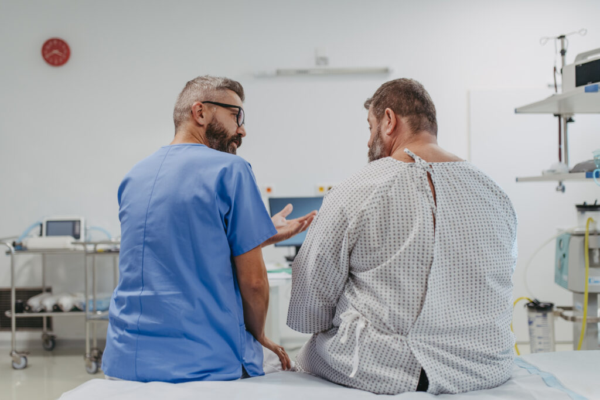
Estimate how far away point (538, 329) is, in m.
2.56
